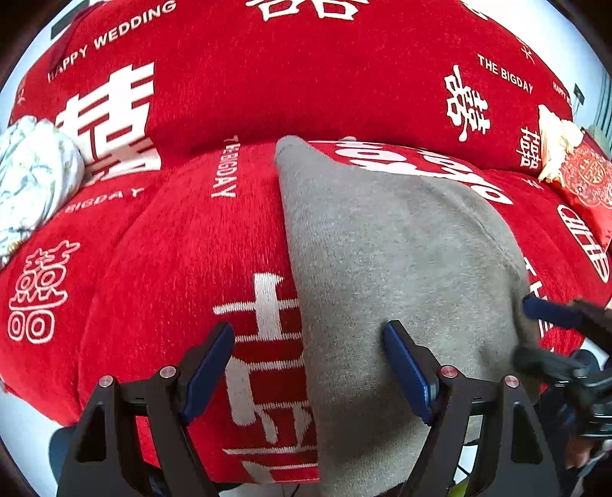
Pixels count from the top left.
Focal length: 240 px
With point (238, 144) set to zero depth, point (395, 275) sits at -30.9cm.
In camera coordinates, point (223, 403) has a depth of 13.6cm.
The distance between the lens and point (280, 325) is 16.7cm.
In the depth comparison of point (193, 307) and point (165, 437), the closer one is point (165, 437).
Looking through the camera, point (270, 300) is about 17.8cm away.
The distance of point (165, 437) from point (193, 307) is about 14.1cm.
